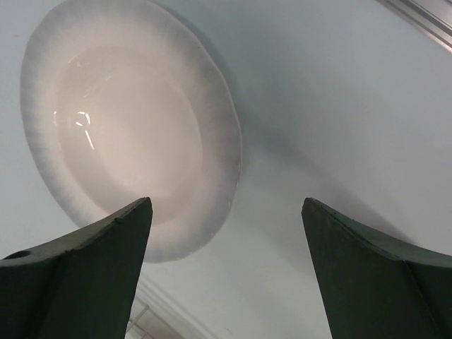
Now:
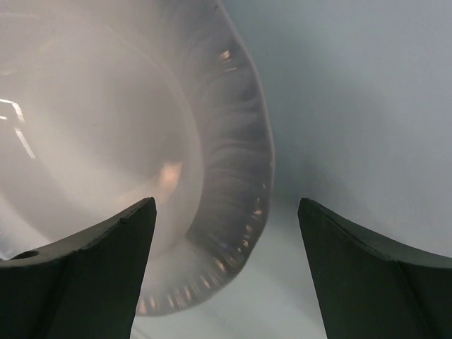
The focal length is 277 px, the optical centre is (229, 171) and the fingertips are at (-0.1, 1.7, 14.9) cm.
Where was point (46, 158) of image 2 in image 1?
[102, 150]
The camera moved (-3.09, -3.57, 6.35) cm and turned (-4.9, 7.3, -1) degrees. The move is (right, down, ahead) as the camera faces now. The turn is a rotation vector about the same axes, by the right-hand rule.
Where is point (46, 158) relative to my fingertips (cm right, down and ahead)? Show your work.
In image 1: (102, 150)
Lens distortion: small
Corrected for the turn = (102, 150) rotated by (4.9, -7.3, 1) degrees = (55, 121)
Parallax in y = 121 - 158 = -37 px
Pixels from centre = 121 - 171 = -50 px
Depth = (focal length * move down - pixels from centre * move ahead) / parallax = (277 * (-3.57) - (-50) * 6.35) / (-37) = (-988.89 - (-317.5)) / (-37) = -671.39 / (-37) = 18.1 cm
Right of the camera ≈ -12.1 cm
Down from the camera ≈ -0.9 cm
Offset = (right, down, depth) - fingertips = (-12.1, -0.9, 18.1) - (-0.1, 1.7, 14.9) = (-12.0, -2.6, 3.2) cm
Would the fingertips close on that exact spot? no
